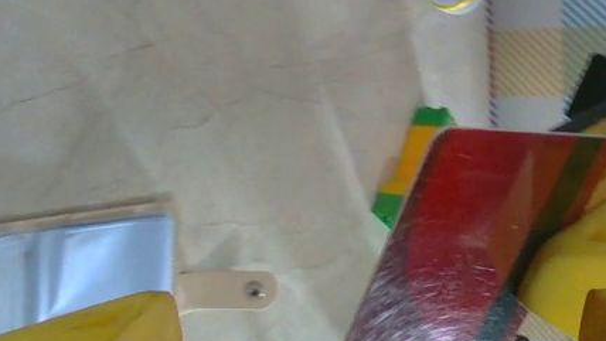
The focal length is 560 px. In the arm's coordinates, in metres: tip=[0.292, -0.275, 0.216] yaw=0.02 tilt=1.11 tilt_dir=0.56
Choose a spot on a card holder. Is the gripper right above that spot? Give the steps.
Card holder: pixel (36, 265)
Going straight down, the gripper lands at: (374, 320)
Error right in the image ≈ 0.046 m (measured in the arm's xy plane; from this camera angle, the point appears left of the landing spot)
Error up in the image ≈ -0.024 m (measured in the arm's xy plane; from this camera angle, the point appears above the landing spot)
Image right, in the arm's axes = (cos(yaw), sin(yaw)) = (cos(0.02), sin(0.02)) = (1.000, 0.020)
Image up, in the arm's axes = (-sin(yaw), cos(yaw)) = (-0.020, 1.000)
Move = error right × image right + error up × image up = 0.046 × (1.000, 0.020) + (-0.024) × (-0.020, 1.000) = (0.046, -0.023) m
Target = tip + move = (0.292, -0.275) + (0.046, -0.023) = (0.338, -0.298) m
Distance to move = √(0.046² + (-0.023)²) = 0.051 m
Lined up (within 0.02 m)? 0.051 ≥ 0.02, so no
